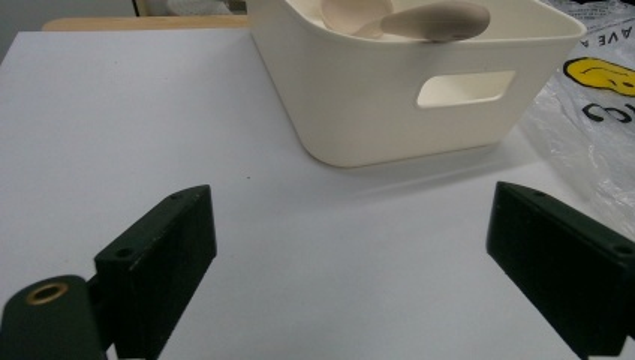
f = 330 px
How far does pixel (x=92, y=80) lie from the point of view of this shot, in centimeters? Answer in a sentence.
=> Pixel (x=92, y=80) has a depth from the camera of 28 centimeters.
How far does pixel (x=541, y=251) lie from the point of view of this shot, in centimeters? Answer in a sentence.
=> Pixel (x=541, y=251) has a depth from the camera of 8 centimeters.
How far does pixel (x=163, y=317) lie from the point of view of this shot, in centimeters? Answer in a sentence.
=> Pixel (x=163, y=317) has a depth from the camera of 7 centimeters.
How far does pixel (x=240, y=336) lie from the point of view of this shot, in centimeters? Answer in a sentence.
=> Pixel (x=240, y=336) has a depth from the camera of 15 centimeters.
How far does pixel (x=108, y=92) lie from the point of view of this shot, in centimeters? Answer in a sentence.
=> Pixel (x=108, y=92) has a depth from the camera of 27 centimeters.
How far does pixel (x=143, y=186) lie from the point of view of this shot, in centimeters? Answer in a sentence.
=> Pixel (x=143, y=186) has a depth from the camera of 20 centimeters.
